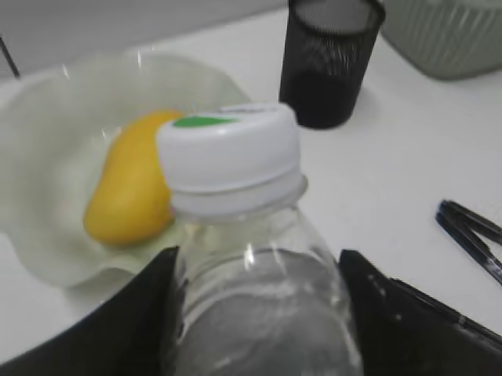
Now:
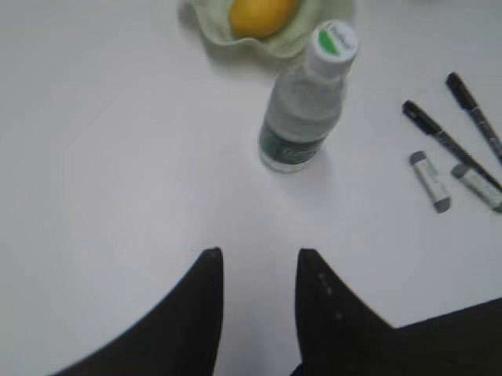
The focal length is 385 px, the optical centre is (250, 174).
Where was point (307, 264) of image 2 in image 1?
on the gripper
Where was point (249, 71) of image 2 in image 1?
hidden
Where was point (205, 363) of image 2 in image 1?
on the gripper
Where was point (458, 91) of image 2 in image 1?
[476, 248]
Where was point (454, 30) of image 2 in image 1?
[429, 162]
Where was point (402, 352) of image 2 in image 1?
on the gripper
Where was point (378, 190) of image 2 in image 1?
out of view
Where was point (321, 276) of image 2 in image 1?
on the gripper
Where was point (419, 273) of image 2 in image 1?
out of view
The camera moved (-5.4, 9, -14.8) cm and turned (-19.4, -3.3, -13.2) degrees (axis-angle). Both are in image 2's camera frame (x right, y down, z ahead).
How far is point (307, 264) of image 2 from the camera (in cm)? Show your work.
Match in image 1: it moves with the camera, so can't triangulate
Estimated depth ≈ 10.5 cm
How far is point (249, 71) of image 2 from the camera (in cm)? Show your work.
Match in image 1: hidden, so can't triangulate
Estimated depth ≈ 42.8 cm
